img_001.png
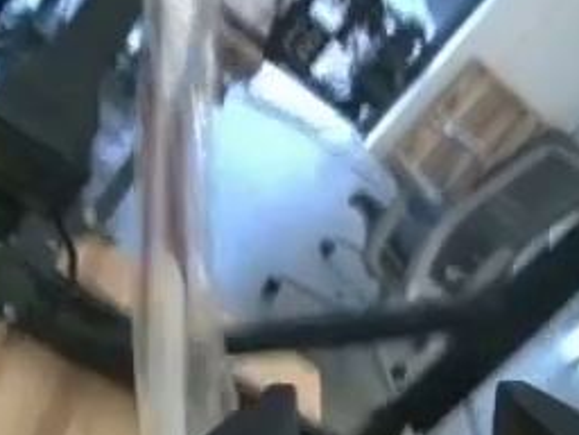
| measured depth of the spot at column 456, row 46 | 4.79 m. |
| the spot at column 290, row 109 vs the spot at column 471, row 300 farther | The spot at column 290, row 109. |
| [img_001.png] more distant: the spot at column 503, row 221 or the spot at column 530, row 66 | The spot at column 530, row 66. |
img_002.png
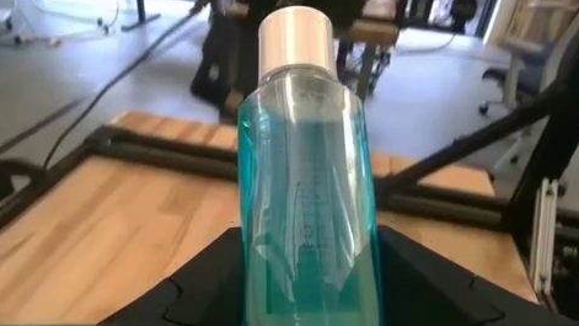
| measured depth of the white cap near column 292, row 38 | 0.11 m. |
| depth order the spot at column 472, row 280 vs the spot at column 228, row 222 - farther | The spot at column 228, row 222. |
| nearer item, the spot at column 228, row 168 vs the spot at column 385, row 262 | The spot at column 385, row 262. |
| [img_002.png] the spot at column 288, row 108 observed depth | 0.10 m. |
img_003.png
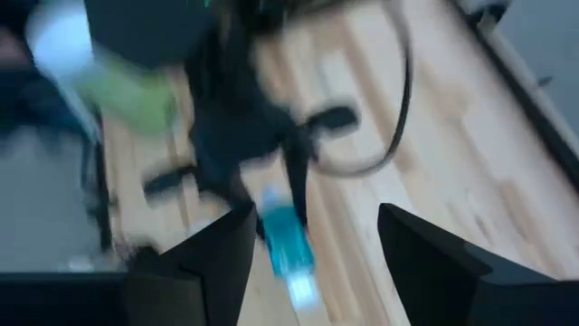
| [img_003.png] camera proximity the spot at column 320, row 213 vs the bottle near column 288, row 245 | The bottle near column 288, row 245. |
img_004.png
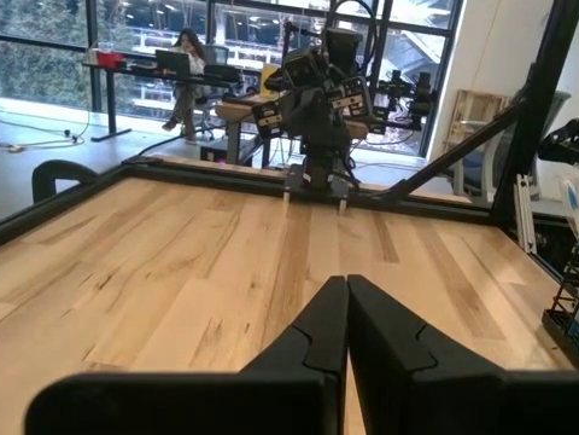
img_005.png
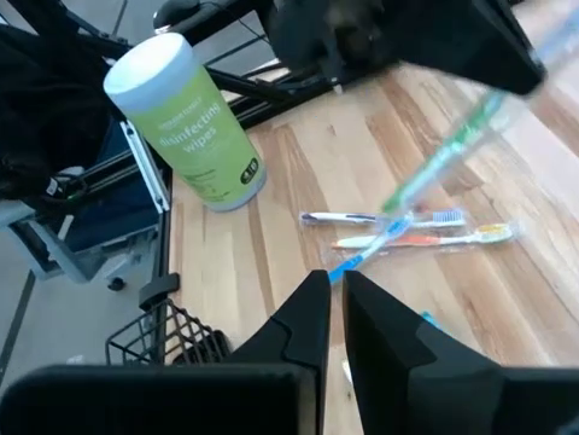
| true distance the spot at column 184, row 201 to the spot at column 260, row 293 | 0.23 m. |
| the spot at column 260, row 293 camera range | 0.45 m. |
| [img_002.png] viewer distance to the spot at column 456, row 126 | 2.83 m. |
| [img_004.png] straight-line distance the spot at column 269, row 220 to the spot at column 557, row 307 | 0.42 m. |
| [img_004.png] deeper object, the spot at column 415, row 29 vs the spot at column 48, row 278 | The spot at column 415, row 29. |
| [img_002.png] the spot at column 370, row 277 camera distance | 0.09 m. |
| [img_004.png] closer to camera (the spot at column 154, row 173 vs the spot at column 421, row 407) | The spot at column 421, row 407. |
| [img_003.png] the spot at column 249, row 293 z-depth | 0.44 m. |
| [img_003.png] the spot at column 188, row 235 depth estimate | 0.48 m. |
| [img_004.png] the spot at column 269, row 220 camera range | 0.64 m. |
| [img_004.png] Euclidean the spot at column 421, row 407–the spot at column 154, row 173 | 0.78 m. |
